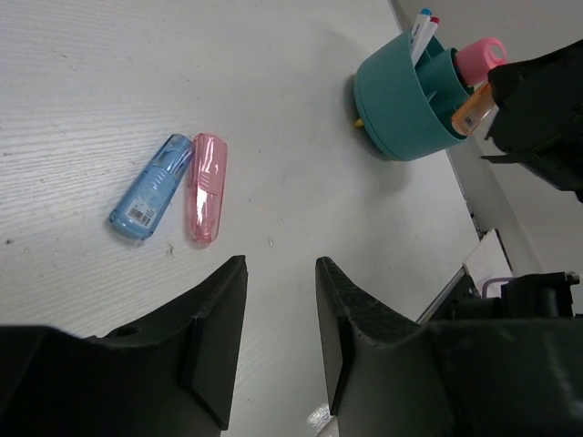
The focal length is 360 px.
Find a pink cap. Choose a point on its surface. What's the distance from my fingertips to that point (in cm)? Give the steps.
Where the fingertips would meet: pixel (280, 262), depth ≈ 14.9 cm
Pink cap: pixel (476, 59), depth ≈ 37.4 cm
Forward = object depth - fingertip depth = 37.4 - 14.9 = 22.5 cm
Right of the fingertips ≈ 20.0 cm
Down from the fingertips ≈ -19.0 cm
Straight-line distance = sqrt(forward^2 + right^2 + down^2) = sqrt(22.5^2 + 20.0^2 + (-19.0)^2) = 35.6 cm
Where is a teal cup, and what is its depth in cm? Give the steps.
Pixel: (402, 123)
Edges: (370, 55), (431, 152)
Apparent size = sqrt((431 - 370)^2 + (152 - 55)^2) = 115 px
Physical size ≈ 13.6 cm
Depth = focal length * physical size / apparent size = 360 * 13.6 / 115 = 42.6 cm
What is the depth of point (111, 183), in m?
0.226
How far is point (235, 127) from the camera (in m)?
0.310
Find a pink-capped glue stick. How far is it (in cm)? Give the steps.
Pixel: (209, 161)
Edges: (200, 243), (210, 133)
Apparent size = sqrt((210 - 200)^2 + (243 - 133)^2) = 110 px
Physical size ≈ 8.6 cm
Depth = focal length * physical size / apparent size = 360 * 8.6 / 110 = 28.1 cm
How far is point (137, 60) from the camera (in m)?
0.260
